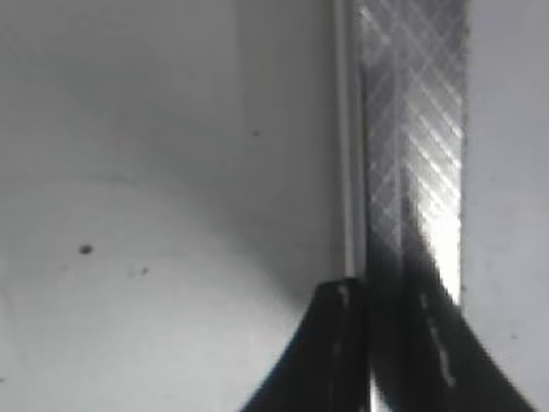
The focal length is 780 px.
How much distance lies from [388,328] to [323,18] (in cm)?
4.5

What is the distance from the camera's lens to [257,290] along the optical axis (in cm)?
12.1

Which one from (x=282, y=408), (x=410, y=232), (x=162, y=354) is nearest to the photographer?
(x=282, y=408)

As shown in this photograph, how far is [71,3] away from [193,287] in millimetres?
45

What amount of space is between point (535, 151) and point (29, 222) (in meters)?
0.073

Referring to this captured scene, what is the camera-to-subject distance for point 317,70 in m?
0.105

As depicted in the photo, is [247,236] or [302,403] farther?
[247,236]

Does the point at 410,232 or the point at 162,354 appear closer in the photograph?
the point at 410,232

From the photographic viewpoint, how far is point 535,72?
0.348ft

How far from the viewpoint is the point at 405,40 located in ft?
0.308

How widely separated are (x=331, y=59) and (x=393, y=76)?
0.038 ft

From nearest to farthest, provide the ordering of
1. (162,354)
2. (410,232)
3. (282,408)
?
(282,408) → (410,232) → (162,354)

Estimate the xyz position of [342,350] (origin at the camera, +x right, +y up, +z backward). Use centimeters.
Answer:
(0.8, -1.8, -9.6)

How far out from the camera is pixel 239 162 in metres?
0.109

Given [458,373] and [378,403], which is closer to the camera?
[458,373]

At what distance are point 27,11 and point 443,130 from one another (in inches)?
2.13

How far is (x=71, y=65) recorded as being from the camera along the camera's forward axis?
0.101 metres

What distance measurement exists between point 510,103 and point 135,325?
65 mm

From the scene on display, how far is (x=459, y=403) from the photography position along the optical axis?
8.4 cm

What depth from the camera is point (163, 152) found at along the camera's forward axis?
108mm

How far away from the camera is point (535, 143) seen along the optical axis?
11.2 centimetres

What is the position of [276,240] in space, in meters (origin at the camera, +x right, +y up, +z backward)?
(0.000, -0.005, -0.116)

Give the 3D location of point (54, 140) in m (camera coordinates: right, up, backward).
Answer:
(-0.029, 0.009, -0.106)
